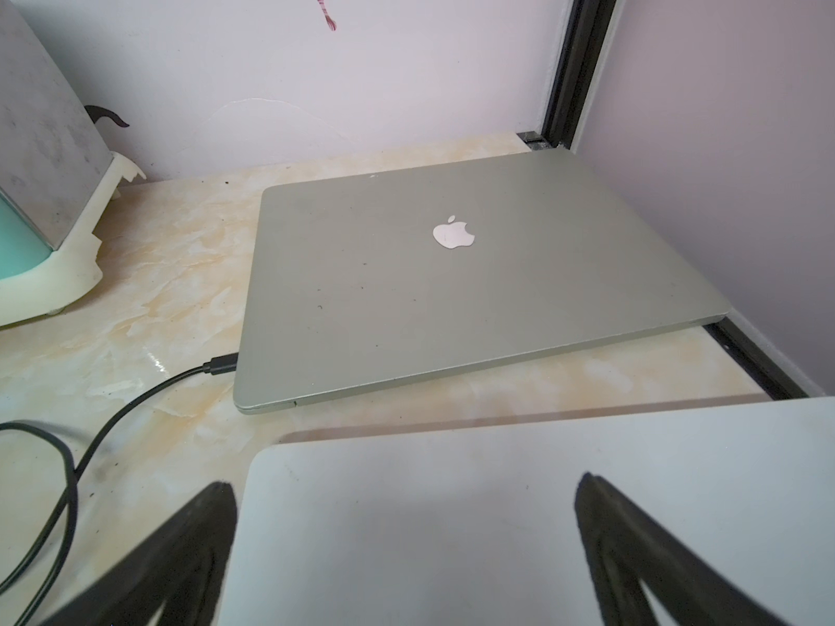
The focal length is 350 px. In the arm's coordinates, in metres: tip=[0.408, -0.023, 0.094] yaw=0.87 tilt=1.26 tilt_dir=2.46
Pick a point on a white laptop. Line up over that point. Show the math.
White laptop: at (512, 514)
Where the gripper would land: (415, 568)
Offset right in the image ≈ 0.044 m
Offset up in the image ≈ 0.019 m
Image right, in the arm's axes = (cos(yaw), sin(yaw)) = (cos(0.87), sin(0.87)) = (0.645, 0.764)
Image up, in the arm's axes = (-sin(yaw), cos(yaw)) = (-0.764, 0.645)
Move = offset right × image right + offset up × image up = 0.044 × (0.645, 0.764) + 0.019 × (-0.764, 0.645) = (0.014, 0.046) m
Goal = tip + move = (0.408, -0.023) + (0.014, 0.046) = (0.422, 0.023) m
Length of the move = √(0.014² + 0.046²) = 0.048 m
Lined up already (within 0.02 m)? 0.048 ≥ 0.02, so no
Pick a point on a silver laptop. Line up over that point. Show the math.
Silver laptop: at (458, 292)
Where the gripper would land: (415, 568)
Offset right in the image ≈ 0.032 m
Offset up in the image ≈ 0.153 m
Image right, in the arm's axes = (cos(yaw), sin(yaw)) = (cos(0.87), sin(0.87)) = (0.645, 0.764)
Image up, in the arm's axes = (-sin(yaw), cos(yaw)) = (-0.764, 0.645)
Move = offset right × image right + offset up × image up = 0.032 × (0.645, 0.764) + 0.153 × (-0.764, 0.645) = (-0.096, 0.123) m
Goal = tip + move = (0.408, -0.023) + (-0.096, 0.123) = (0.312, 0.100) m
Length of the move = √((-0.096)² + 0.123²) = 0.156 m
Lined up already (within 0.02 m)? 0.156 ≥ 0.02, so no
